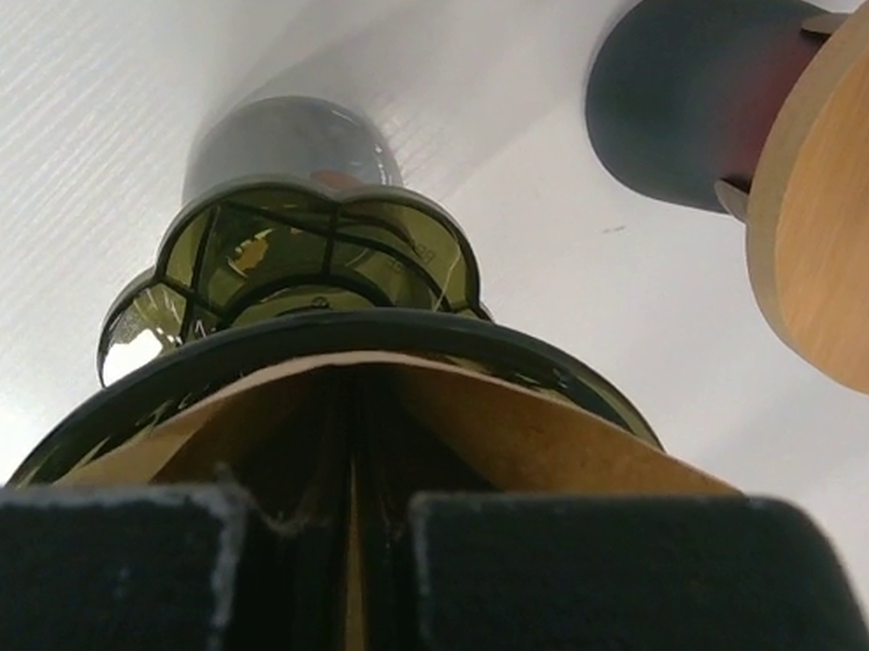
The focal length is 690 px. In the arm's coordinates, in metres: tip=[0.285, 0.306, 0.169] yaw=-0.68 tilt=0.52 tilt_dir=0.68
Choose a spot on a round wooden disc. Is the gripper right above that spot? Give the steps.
Round wooden disc: pixel (831, 285)
Spot straight below the gripper: (311, 196)
Gap right in the image ≈ 0.122 m
Gap up in the image ≈ 0.008 m, ignoring height (the point only appears below the landing spot because of the viewpoint)
Image right, in the arm's axes = (cos(yaw), sin(yaw)) = (cos(-0.68), sin(-0.68)) = (0.778, -0.629)
Image up, in the arm's axes = (-sin(yaw), cos(yaw)) = (0.629, 0.778)
Move = gap right × image right + gap up × image up = 0.122 × (0.778, -0.629) + 0.008 × (0.629, 0.778) = (0.100, -0.071) m
Target = tip + move = (0.285, 0.306) + (0.100, -0.071) = (0.385, 0.235) m
Distance to move = √(0.100² + (-0.071)²) = 0.123 m
Lined up (within 0.02 m)? 0.123 ≥ 0.02, so no
